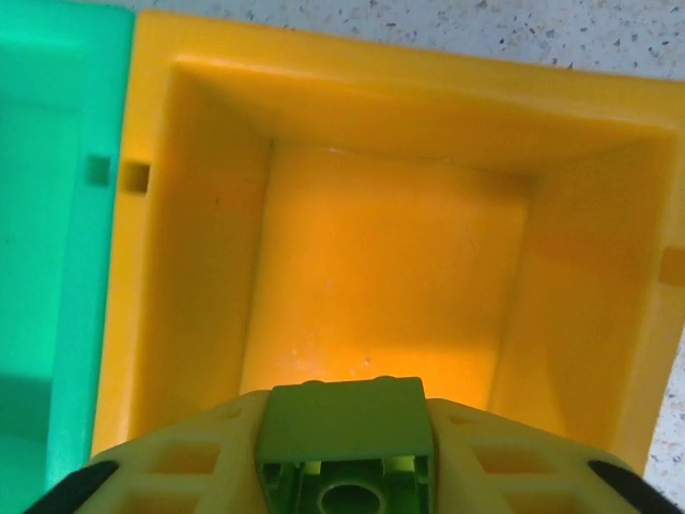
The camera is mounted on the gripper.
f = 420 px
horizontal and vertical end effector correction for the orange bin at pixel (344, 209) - Left: 0.2 cm, up: 1.9 cm
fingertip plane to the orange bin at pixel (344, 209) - 8.5 cm
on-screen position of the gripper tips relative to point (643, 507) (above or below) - Above
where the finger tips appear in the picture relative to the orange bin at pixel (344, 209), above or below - Below
